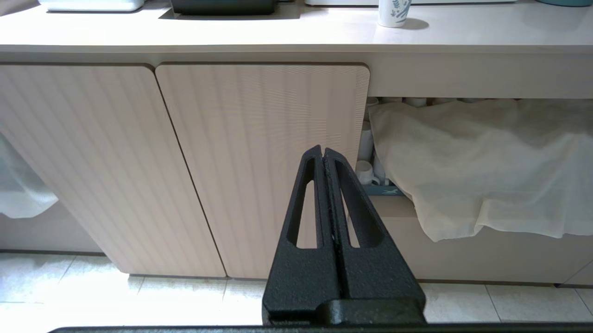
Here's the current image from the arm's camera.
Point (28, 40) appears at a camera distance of 56.6 centimetres.
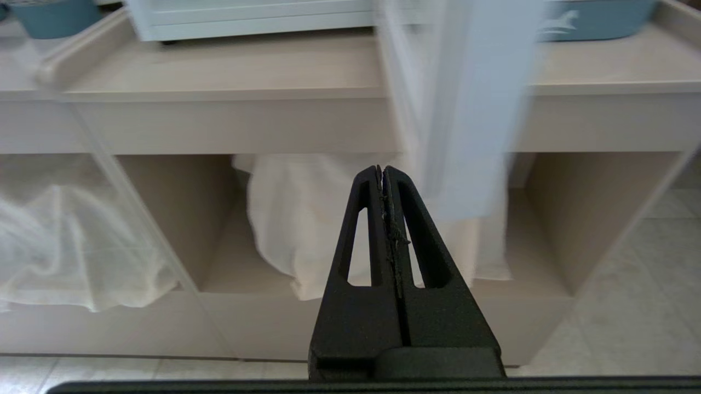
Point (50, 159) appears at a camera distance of 80.2 centimetres.
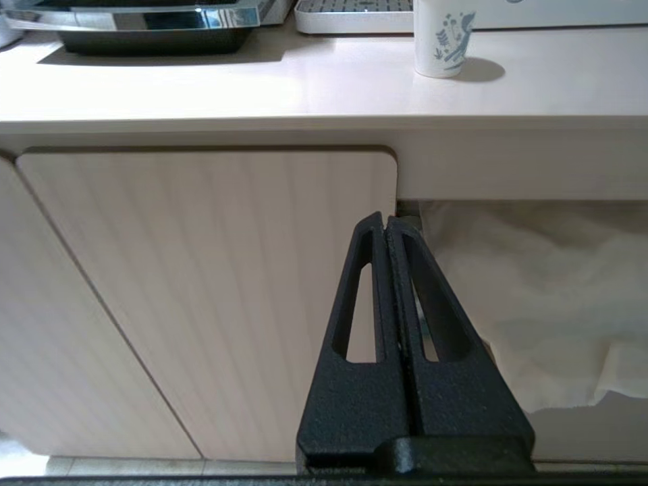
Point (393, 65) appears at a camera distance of 50.9 centimetres.
